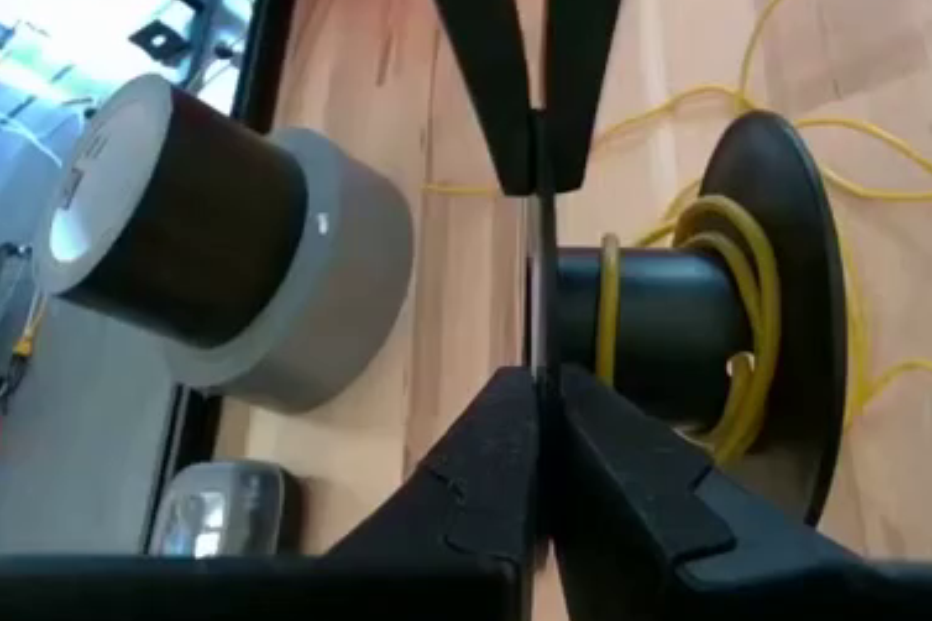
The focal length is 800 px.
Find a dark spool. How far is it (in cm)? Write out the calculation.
Pixel: (186, 278)
Edge pixels: (151, 328), (255, 134)
Size in the image = √((255 − 151)² + (328 − 134)²) = 220 px
True size ≈ 9.7 cm
Distance from the camera = focal length × true size ÷ size in the image = 800 × 9.7 ÷ 220 = 35.3 cm
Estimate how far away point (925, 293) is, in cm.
22.9
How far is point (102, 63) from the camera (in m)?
3.475
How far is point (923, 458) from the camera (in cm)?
21.3
